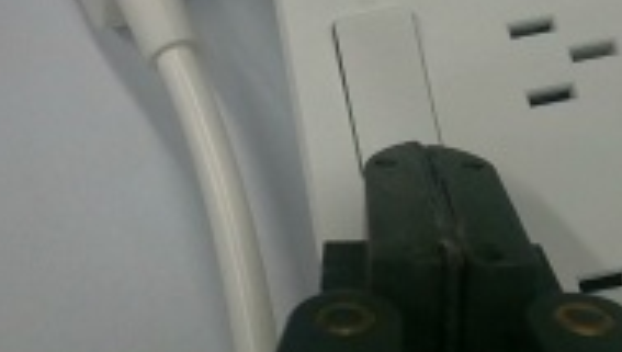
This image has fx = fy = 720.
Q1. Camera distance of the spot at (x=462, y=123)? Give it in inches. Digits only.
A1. 4.6

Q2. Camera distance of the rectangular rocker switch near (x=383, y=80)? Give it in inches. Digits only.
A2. 4.7

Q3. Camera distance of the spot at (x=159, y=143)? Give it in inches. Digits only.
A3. 5.8

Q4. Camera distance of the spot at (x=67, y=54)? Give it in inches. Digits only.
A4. 6.1

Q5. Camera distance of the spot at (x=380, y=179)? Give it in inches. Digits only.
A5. 3.6

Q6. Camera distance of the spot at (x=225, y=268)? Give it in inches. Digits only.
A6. 4.7

